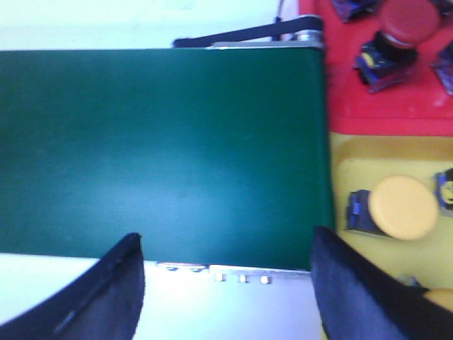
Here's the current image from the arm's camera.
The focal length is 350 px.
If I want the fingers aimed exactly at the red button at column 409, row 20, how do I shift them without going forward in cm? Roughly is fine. 12 cm right and 8 cm up.
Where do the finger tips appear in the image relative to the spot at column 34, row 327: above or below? The finger tips appear above the spot at column 34, row 327 in the image.
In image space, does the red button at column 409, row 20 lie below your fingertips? No.
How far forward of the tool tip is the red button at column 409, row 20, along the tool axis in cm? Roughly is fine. About 16 cm along the axis.
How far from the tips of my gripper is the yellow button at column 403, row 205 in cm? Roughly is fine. Something like 14 cm.
